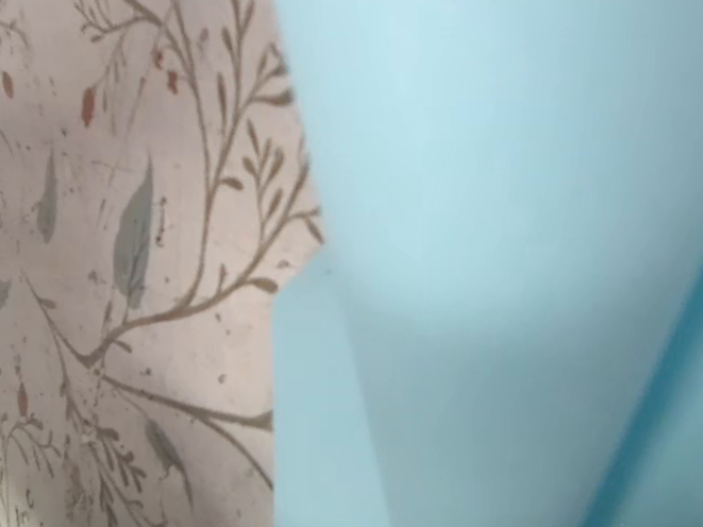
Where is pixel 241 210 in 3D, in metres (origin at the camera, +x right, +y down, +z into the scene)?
(-0.017, -0.008, 0.113)

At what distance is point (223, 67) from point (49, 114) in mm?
74

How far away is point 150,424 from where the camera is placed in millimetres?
149

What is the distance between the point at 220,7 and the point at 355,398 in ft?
0.19

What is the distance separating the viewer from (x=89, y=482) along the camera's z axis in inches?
7.08

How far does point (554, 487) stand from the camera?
0.07 m

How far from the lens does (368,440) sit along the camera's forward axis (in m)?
0.09

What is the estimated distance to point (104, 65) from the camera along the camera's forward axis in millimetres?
143

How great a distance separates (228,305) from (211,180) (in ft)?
0.06

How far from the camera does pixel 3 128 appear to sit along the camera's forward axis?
0.19 metres

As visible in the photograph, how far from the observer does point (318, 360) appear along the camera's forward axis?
10.1 cm

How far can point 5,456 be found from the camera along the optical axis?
23.5cm

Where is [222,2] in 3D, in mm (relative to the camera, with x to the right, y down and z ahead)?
(-19, -37, 110)
